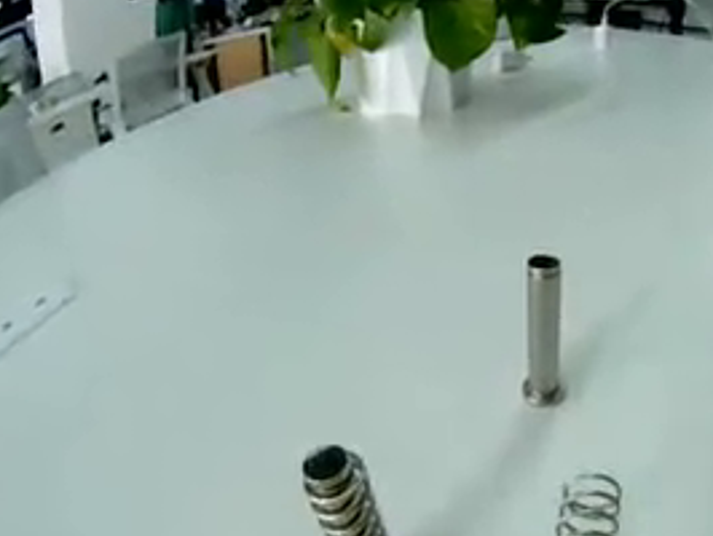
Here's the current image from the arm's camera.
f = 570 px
Of the spot at pixel x=320, y=105 and the spot at pixel x=381, y=62, the camera is closer to the spot at pixel x=381, y=62.
The spot at pixel x=100, y=121 has a depth from the camera of 273 centimetres.
From where the picture was taken, the spot at pixel x=175, y=12 is about 345 centimetres away.
The depth of the spot at pixel x=320, y=403 is 23 centimetres.
In the depth comparison of the spot at pixel x=180, y=143 and the spot at pixel x=207, y=17, the closer one is the spot at pixel x=180, y=143.
